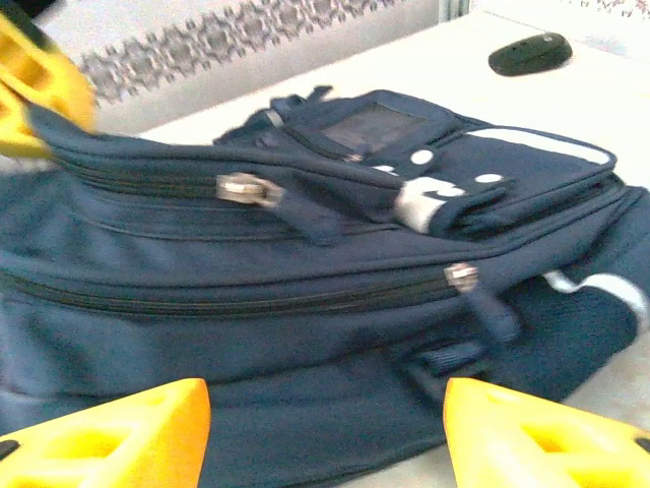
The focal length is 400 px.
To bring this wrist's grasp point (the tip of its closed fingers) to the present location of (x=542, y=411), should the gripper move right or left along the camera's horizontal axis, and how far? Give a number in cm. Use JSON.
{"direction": "right", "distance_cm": 3.9}

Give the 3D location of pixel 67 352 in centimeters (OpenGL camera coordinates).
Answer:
(-8.2, -3.3, -12.7)

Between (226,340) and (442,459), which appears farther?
(442,459)

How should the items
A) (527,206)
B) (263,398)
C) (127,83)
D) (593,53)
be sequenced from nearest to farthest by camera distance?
(263,398) → (527,206) → (593,53) → (127,83)

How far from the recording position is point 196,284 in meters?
0.132

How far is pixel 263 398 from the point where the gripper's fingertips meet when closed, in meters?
0.067

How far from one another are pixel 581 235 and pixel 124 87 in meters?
0.635

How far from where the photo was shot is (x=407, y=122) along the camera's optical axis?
380 millimetres

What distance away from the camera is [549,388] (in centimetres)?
18.1

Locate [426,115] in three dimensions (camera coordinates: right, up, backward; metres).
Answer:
(0.095, 0.126, -0.377)

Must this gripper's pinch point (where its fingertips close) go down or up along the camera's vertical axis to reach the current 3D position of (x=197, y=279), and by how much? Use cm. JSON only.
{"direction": "up", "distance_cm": 2.5}

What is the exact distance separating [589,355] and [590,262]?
53 mm

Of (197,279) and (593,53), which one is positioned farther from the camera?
(593,53)

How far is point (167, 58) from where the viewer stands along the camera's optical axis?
1.966 feet

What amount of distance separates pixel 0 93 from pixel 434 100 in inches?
17.72

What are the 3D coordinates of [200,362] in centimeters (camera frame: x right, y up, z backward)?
(-4.3, -3.9, -13.8)

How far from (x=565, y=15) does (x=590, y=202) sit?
468mm

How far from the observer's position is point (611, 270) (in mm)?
201

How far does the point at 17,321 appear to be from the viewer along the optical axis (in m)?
0.125

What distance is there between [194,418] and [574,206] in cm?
22.9

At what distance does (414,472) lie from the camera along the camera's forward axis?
224 mm

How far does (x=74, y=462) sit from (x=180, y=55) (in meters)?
0.662

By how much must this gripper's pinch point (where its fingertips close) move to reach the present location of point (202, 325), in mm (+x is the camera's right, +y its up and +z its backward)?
(-43, 9, -44)

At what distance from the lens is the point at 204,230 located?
0.471ft

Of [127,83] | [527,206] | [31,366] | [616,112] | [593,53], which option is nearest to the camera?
[31,366]

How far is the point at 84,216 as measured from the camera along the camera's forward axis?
13.9 cm

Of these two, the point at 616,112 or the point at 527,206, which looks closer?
the point at 527,206
